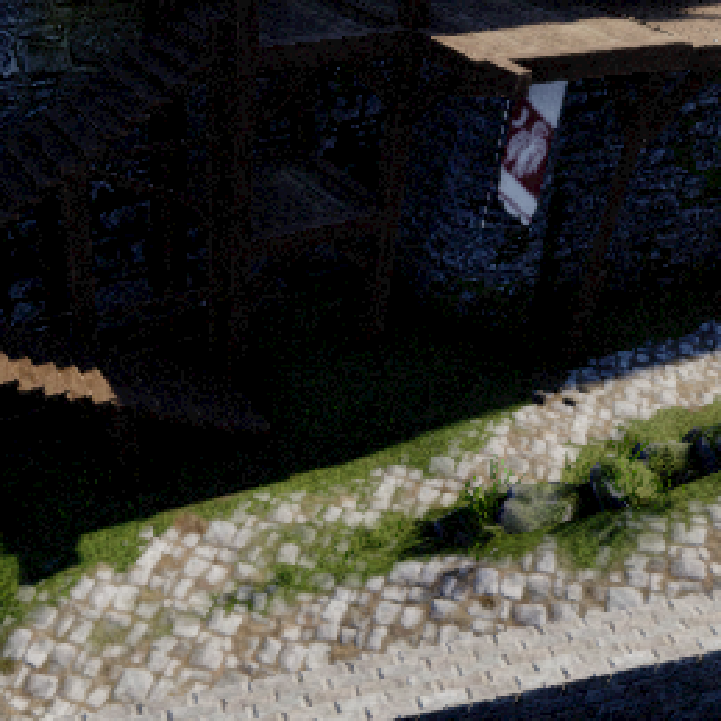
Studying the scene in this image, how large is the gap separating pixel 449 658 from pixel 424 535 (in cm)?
696

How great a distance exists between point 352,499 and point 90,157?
649 cm

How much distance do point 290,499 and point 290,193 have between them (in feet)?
19.0

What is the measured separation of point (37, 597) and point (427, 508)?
5.97 m

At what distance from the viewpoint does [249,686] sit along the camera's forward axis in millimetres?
6064

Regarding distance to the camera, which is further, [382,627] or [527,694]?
[382,627]

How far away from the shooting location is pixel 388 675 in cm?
630

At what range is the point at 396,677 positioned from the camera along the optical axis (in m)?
6.29

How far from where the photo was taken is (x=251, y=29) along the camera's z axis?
41.0ft

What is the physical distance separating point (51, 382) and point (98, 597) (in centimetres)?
304

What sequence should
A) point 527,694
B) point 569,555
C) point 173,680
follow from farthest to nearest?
point 569,555, point 173,680, point 527,694

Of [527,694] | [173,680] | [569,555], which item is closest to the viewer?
[527,694]

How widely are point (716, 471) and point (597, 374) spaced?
4250 mm

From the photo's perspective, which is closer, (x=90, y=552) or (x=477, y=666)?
(x=477, y=666)

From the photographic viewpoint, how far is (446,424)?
15.8 m

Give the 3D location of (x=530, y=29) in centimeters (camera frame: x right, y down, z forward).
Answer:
(261, -525, 1476)

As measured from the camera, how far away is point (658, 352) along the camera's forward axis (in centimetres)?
1850

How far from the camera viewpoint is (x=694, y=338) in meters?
19.1

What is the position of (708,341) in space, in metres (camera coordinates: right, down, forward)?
(6.97, -0.35, 19.06)

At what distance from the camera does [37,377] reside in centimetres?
1184

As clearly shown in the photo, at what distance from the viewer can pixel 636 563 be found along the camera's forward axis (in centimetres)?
1209

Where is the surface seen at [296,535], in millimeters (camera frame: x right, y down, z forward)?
(-1018, 2643, 13186)
